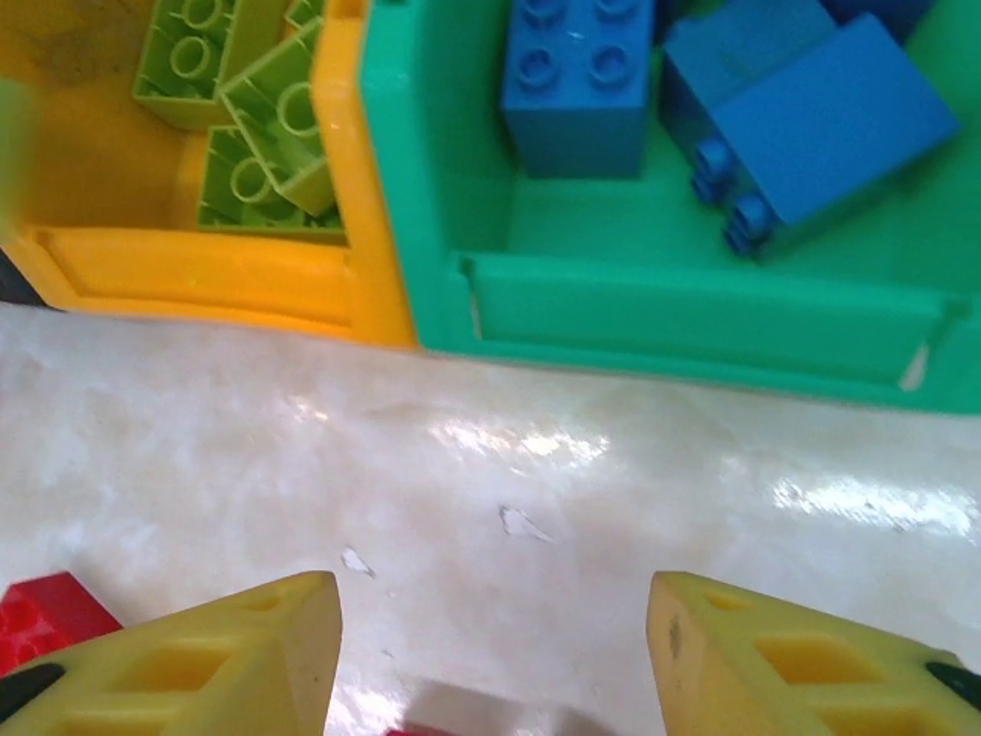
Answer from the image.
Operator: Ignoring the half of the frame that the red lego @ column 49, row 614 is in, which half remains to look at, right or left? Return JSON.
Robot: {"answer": "right"}
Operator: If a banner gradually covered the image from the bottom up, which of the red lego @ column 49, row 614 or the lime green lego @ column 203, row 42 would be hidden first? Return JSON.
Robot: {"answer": "the red lego"}
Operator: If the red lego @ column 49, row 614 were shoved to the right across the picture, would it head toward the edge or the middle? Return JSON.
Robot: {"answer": "the middle"}
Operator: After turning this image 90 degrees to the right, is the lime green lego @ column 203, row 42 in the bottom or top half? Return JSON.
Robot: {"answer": "top"}
